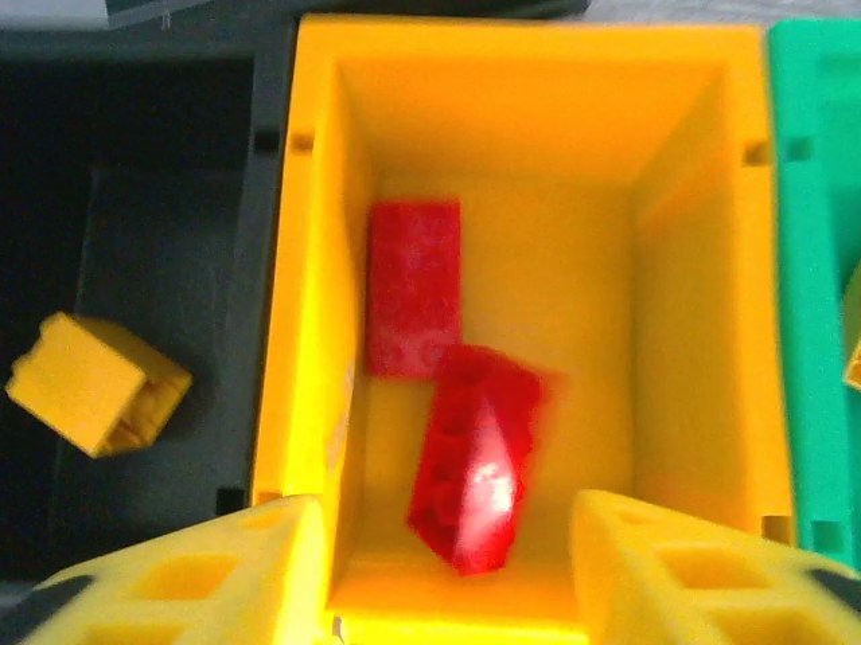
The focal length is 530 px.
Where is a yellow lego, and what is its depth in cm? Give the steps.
Position in the image: (97, 383)
Opposite edges: (35, 342), (161, 429)
Span in pixels = sqrt((161 - 35)^2 + (429 - 342)^2) = 153 px
Real span ≈ 5.1 cm
Distance from the camera = focal length * real span / span in pixels = 530 * 5.1 / 153 = 17.7 cm
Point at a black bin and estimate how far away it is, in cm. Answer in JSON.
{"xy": [148, 242], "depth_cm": 21.3}
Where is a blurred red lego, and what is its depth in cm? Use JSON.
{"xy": [474, 457], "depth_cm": 14.8}
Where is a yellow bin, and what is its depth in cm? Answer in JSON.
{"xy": [312, 336], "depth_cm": 13.5}
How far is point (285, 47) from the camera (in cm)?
13.9
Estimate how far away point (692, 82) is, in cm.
14.1
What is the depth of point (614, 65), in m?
0.137
